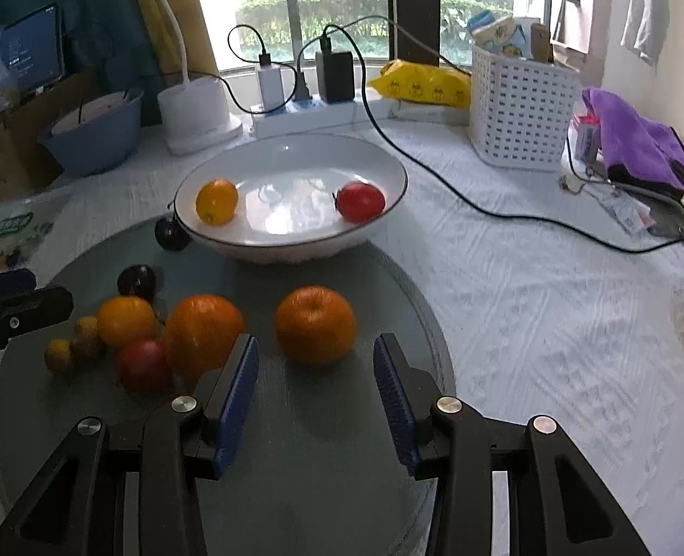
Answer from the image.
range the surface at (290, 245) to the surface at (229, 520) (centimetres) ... 14
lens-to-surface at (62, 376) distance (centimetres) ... 15
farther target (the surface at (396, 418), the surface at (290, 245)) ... surface at (290, 245)
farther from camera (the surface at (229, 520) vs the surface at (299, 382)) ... surface at (299, 382)
